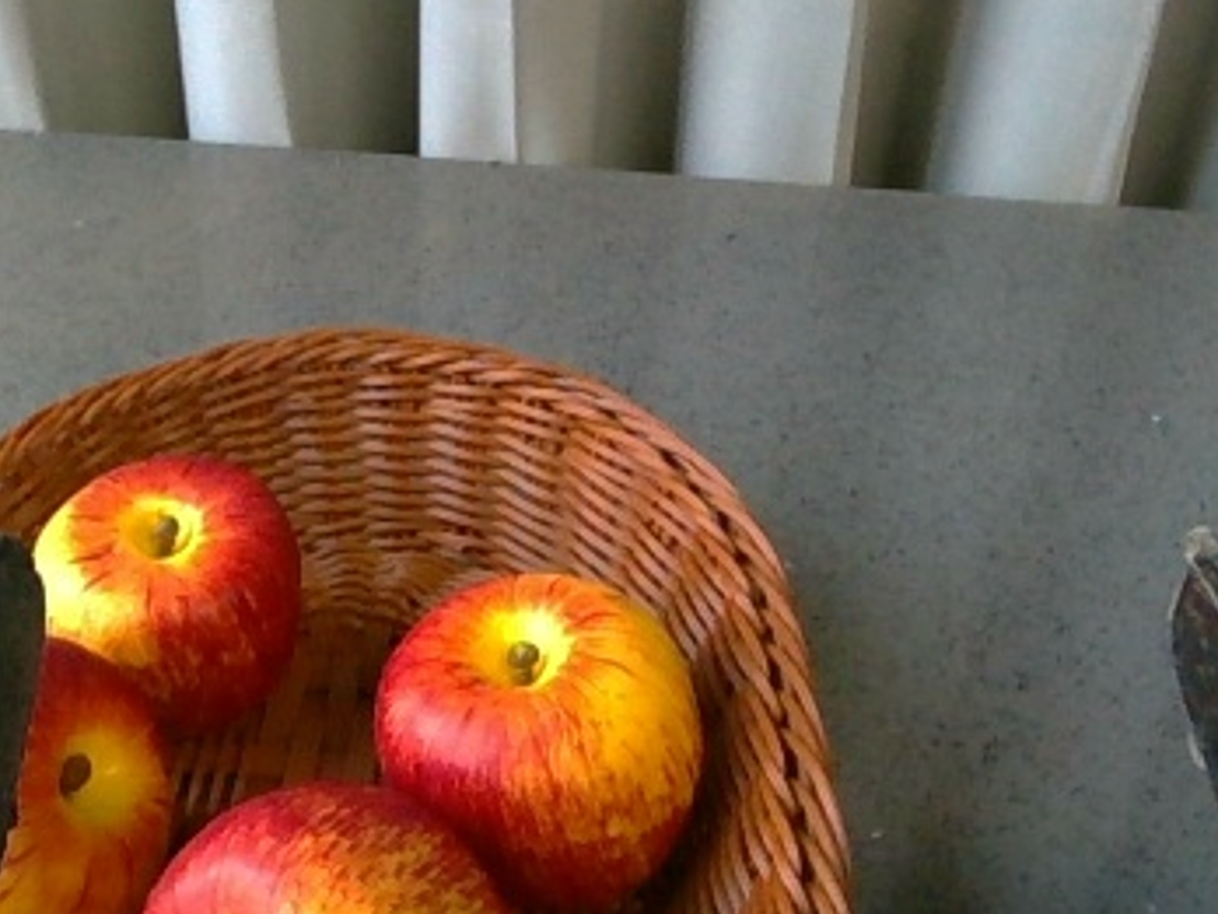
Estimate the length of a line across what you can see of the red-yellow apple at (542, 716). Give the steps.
Physical span ~ 7.2 cm
Edge pixels: (425, 616), (680, 834)
Apparent span = sqrt((680 - 425)**2 + (834 - 616)**2) = 335 px
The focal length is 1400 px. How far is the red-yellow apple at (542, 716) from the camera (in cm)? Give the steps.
Distance from the camera = focal length * physical span / apparent span = 1400 * 7.2 / 335 = 30.1 cm
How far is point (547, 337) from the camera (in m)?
0.568
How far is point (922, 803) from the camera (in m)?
0.378
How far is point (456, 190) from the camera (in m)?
0.676
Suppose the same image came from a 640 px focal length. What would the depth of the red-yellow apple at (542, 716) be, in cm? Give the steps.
Distance from the camera = focal length * physical span / apparent span = 640 * 7.2 / 335 = 13.8 cm
